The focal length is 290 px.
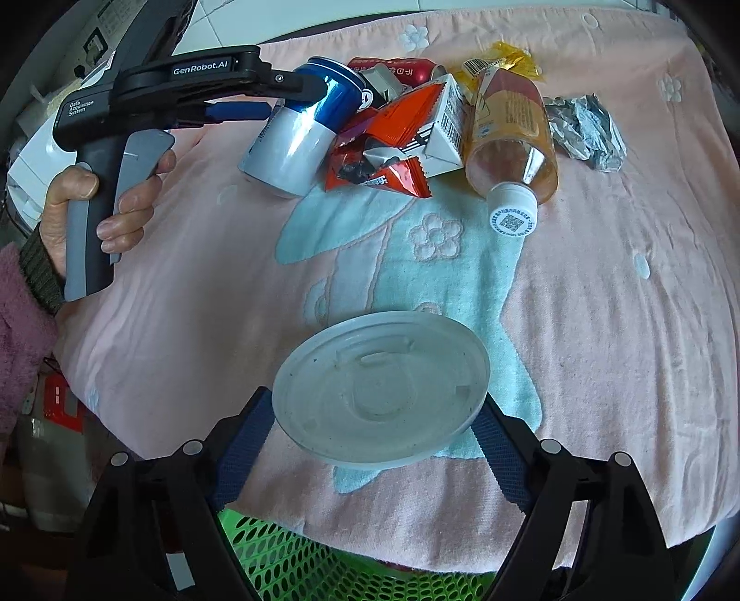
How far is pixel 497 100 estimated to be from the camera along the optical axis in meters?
0.14

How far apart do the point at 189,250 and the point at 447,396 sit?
25.3cm

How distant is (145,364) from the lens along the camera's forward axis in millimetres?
182

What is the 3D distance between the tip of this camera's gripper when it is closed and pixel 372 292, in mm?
67

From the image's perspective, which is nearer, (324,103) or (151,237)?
(324,103)

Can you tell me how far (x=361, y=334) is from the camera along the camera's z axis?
0.444 feet

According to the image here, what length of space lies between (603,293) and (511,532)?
6.02 inches

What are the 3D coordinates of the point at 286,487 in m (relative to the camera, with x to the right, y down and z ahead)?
(-0.043, 0.090, 0.123)

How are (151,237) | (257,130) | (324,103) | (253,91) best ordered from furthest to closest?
1. (257,130)
2. (151,237)
3. (324,103)
4. (253,91)

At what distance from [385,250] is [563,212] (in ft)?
0.47

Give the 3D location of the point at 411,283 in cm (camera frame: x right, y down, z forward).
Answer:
(2.6, -1.9, 17.2)

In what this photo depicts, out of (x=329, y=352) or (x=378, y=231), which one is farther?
(x=378, y=231)

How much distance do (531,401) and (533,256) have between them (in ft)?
0.30

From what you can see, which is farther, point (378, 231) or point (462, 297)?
point (378, 231)

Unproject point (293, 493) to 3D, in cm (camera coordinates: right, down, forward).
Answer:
(-3.8, 9.2, 12.1)

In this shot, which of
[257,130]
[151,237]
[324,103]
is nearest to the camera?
[324,103]

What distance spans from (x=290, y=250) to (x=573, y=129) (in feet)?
0.87

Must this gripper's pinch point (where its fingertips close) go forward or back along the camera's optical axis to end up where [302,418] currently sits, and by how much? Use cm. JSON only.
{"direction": "back", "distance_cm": 2.2}

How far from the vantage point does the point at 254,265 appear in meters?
0.20

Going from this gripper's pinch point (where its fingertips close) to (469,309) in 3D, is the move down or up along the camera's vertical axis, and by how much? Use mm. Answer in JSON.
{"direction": "up", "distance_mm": 40}

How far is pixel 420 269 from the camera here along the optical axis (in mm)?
174

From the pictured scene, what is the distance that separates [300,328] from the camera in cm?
17.2

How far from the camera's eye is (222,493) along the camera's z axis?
0.200ft

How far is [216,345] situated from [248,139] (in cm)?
28.7

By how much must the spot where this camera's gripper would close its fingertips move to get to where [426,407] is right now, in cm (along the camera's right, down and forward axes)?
(2.2, 0.1, -2.0)

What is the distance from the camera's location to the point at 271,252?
0.20 m

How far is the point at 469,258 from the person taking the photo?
17.0 centimetres
